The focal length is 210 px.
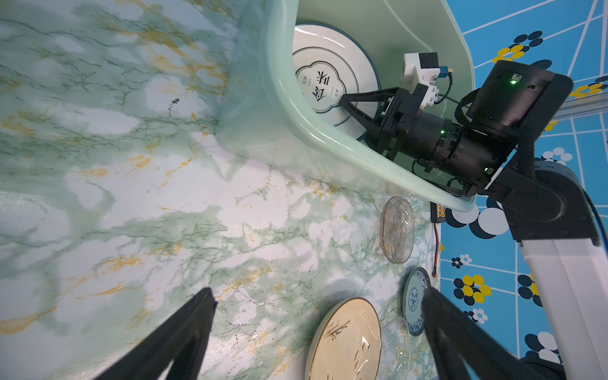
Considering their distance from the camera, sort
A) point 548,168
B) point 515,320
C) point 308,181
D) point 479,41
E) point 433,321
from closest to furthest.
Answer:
point 433,321
point 548,168
point 308,181
point 479,41
point 515,320

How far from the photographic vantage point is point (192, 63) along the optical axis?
255 millimetres

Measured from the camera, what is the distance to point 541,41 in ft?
1.449

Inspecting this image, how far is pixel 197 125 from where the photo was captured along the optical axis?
9.99 inches

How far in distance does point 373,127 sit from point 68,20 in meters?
0.318

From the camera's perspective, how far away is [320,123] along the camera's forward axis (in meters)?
0.122

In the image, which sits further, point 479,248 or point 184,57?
point 479,248

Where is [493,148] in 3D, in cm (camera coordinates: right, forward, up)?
(20.0, 24.3, 2.9)

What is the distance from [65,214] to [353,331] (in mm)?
424

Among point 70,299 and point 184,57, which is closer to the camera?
point 70,299

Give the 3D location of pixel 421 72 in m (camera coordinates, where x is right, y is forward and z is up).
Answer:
(0.143, 0.294, 0.133)

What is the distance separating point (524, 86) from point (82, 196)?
43.0 centimetres

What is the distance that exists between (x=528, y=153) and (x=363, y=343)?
390mm

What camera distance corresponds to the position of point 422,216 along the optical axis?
62.7 cm

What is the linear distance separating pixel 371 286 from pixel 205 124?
41.7cm

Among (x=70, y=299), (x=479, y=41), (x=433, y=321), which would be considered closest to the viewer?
(x=433, y=321)

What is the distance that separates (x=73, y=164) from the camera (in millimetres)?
187

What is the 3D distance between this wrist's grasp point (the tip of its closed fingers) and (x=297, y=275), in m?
0.254

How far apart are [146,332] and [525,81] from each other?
44.3cm

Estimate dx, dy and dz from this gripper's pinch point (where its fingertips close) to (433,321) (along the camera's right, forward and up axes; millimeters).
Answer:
(47, -8, -4)

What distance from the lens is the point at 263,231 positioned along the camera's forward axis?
0.297 meters

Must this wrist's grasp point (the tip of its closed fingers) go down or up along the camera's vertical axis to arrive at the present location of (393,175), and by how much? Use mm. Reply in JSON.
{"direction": "up", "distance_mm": 52}

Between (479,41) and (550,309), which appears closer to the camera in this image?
(550,309)

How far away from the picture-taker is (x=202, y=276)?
0.244 meters

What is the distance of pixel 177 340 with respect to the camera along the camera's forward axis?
2.81 inches

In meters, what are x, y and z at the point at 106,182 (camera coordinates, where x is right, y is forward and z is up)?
(-0.199, 0.199, -0.005)

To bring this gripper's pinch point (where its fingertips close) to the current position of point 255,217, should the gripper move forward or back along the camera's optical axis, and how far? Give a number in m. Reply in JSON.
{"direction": "forward", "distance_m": 0.197}
